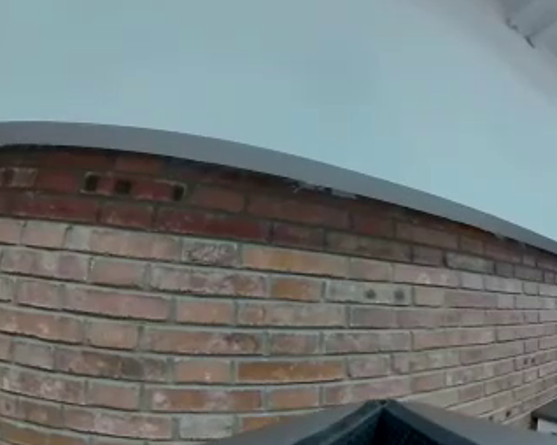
What is the distance between the camera and the spot at pixel (295,274)?
1. 0.564m
2. 0.323m
3. 0.986m
1
At what distance from the camera does the spot at pixel (174,207) appear?
1. 0.281m
2. 2.328m
3. 0.568m
4. 1.150m
3
From where the camera stands, is the spot at pixel (265,41) or the spot at pixel (494,437) closer?
1. the spot at pixel (265,41)
2. the spot at pixel (494,437)
2
How far away does the spot at pixel (323,240) sit from the point where this was shot?
1. 0.593m
2. 0.276m
1
